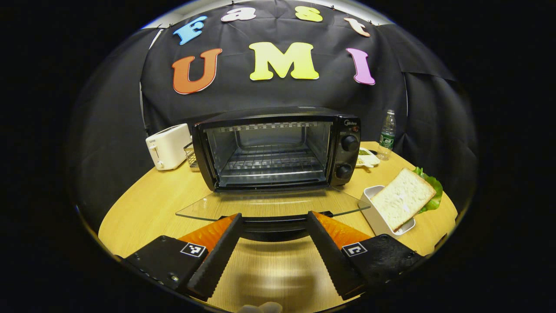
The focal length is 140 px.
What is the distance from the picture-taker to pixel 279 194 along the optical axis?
0.314 meters

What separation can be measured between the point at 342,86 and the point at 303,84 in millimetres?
215

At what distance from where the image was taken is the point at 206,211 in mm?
259

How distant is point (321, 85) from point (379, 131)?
50.1cm

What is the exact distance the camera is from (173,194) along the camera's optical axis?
0.998 ft

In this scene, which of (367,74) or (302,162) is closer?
(302,162)

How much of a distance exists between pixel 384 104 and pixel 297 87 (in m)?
0.583

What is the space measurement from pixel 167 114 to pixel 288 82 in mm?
678

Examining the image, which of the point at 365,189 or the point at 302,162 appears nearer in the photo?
the point at 365,189

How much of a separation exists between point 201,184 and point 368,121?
88.3cm

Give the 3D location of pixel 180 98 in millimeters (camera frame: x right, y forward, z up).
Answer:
(-507, 533, 372)

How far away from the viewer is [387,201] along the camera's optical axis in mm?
188

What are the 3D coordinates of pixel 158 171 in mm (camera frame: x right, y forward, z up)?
(-496, 421, -53)

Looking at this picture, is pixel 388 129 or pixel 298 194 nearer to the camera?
pixel 298 194

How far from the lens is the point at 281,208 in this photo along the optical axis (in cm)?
27.4

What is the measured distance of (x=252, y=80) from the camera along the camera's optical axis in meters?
0.548

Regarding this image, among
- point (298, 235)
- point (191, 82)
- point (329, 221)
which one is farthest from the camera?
point (191, 82)

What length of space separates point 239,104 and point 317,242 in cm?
64.9

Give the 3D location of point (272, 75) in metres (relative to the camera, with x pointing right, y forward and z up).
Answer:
(-0.019, 0.546, 0.453)

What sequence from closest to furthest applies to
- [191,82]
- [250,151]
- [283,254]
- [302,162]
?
[283,254] < [302,162] < [250,151] < [191,82]

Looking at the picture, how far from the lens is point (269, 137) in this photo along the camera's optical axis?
0.471 m

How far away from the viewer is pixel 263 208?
27.4 centimetres

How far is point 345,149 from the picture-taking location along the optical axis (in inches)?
9.83
